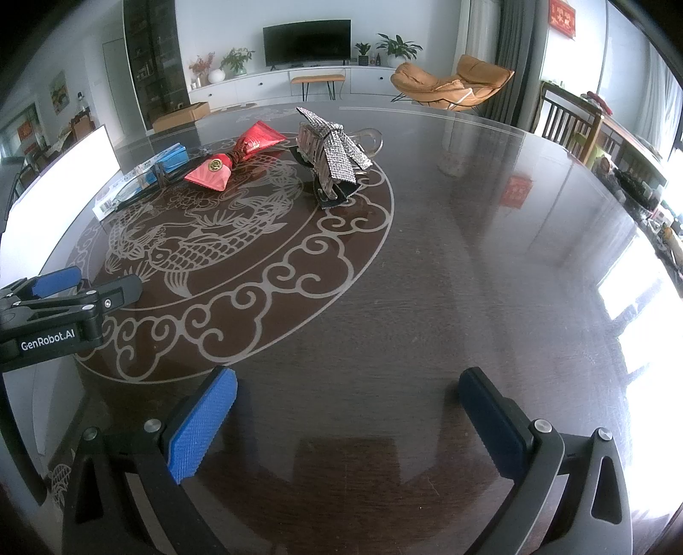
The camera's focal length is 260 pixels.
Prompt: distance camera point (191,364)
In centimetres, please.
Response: Point (191,364) sits about 11.9 centimetres away.

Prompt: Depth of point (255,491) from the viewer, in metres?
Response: The depth is 0.085 metres.

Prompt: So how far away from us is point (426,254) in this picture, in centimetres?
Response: Depth: 16.7 centimetres.

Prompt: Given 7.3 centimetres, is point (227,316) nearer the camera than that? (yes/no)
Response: No

